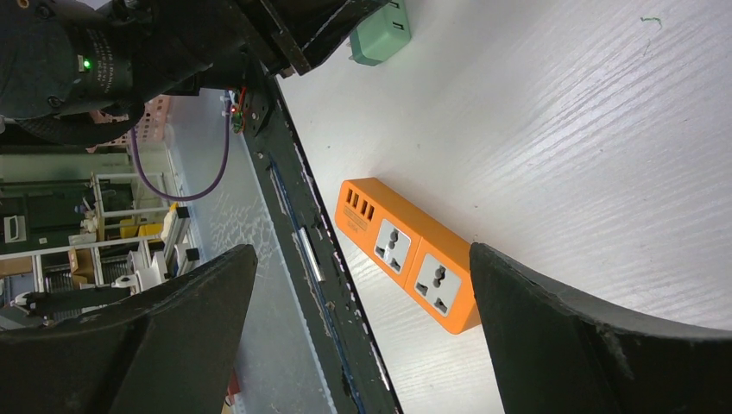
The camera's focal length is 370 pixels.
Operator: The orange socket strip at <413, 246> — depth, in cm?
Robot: 27.3 centimeters
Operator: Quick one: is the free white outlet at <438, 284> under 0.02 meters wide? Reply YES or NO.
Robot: NO
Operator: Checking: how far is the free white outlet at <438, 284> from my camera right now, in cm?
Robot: 26.2 centimeters
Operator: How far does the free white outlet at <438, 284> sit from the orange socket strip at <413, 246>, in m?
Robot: 0.032 meters
